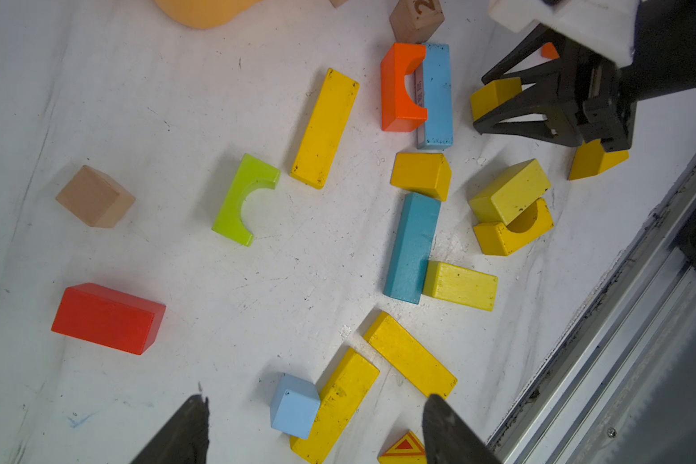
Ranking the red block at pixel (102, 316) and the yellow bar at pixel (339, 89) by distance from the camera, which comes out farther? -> The yellow bar.
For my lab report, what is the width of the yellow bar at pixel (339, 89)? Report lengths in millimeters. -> Approx. 29 mm.
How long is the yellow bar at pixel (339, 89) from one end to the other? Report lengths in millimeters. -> Approx. 92 mm.
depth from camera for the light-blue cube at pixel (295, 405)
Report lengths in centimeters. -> Approx. 23.0 cm.
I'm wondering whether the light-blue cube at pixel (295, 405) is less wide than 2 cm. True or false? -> False.
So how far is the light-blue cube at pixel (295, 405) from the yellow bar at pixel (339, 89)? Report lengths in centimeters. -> Approx. 24.1 cm.
